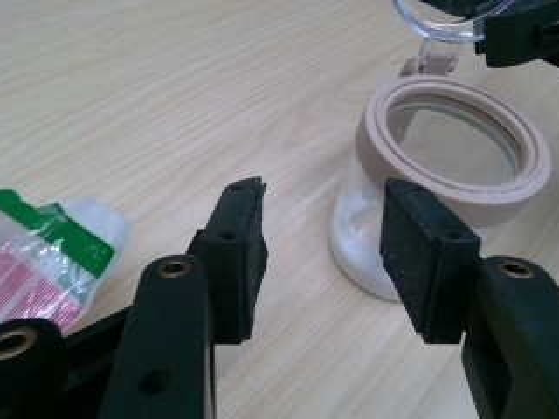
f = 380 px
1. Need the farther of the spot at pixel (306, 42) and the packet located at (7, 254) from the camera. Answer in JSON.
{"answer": "spot at pixel (306, 42)"}
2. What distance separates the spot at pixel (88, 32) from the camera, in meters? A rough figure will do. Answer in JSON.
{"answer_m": 0.35}
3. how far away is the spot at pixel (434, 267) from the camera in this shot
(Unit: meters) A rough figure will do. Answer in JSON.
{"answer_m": 0.08}
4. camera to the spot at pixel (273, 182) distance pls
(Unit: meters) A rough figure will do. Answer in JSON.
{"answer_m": 0.26}
